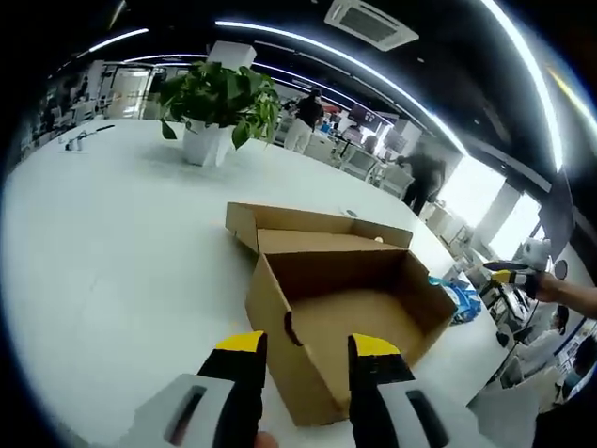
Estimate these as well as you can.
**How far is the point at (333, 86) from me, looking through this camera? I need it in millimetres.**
Looks like 4984 mm.

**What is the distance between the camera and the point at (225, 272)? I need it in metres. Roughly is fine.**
Maybe 0.25 m.

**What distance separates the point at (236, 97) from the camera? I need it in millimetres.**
Its depth is about 375 mm.

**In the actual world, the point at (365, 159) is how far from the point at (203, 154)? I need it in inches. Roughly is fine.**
roughly 100 in

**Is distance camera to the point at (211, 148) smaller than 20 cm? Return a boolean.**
false

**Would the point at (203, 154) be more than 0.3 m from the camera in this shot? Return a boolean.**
true

